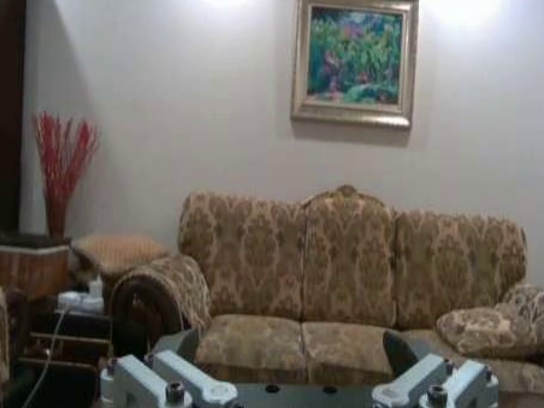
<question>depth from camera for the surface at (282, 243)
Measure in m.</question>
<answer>2.30</answer>
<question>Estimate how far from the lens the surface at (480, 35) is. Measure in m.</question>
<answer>2.60</answer>
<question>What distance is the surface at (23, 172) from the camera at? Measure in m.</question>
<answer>2.62</answer>
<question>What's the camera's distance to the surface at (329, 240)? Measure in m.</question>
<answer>2.30</answer>
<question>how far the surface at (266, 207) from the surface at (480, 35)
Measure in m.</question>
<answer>1.68</answer>
